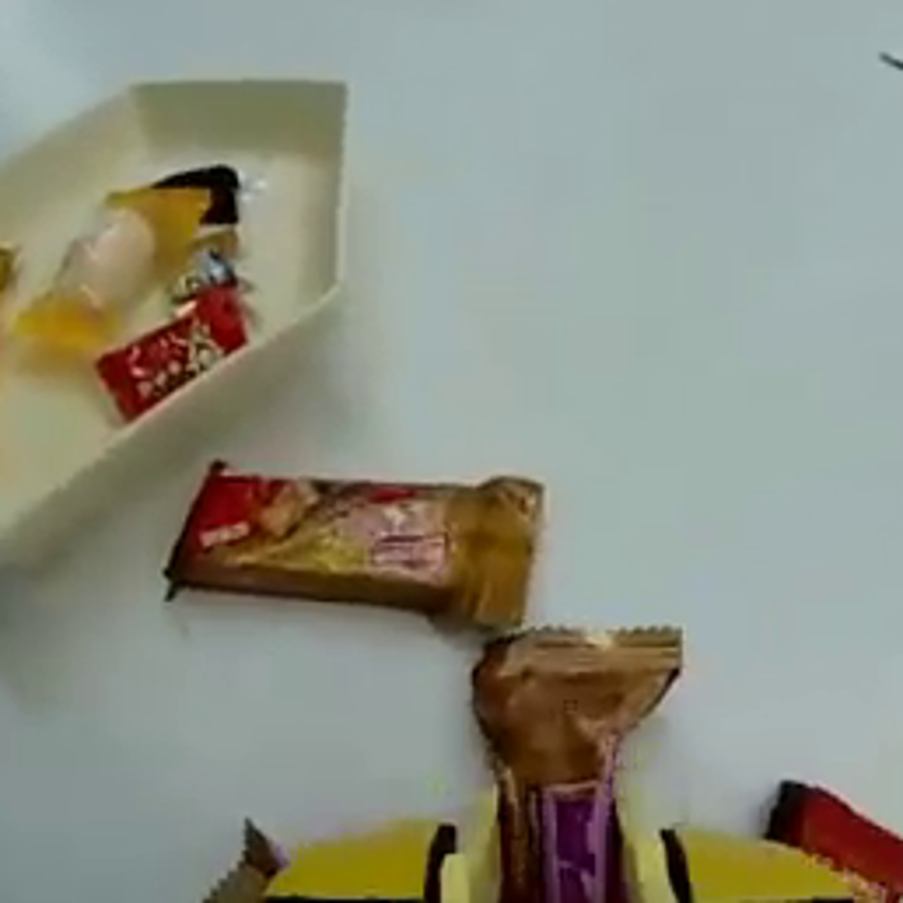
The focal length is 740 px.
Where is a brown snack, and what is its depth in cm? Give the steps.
Pixel: (442, 551)
Opposite edges: (346, 600), (361, 482)
Span in the image = √((361 − 346)² + (600 − 482)²) = 119 px
Physical span ≈ 2.6 cm
Depth = focal length × physical span ÷ span in the image = 740 × 2.6 ÷ 119 = 16.2 cm
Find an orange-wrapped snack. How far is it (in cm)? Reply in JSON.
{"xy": [138, 236], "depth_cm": 19.4}
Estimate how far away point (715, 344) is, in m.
0.201
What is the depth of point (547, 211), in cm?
23.1
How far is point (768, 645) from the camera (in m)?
0.158
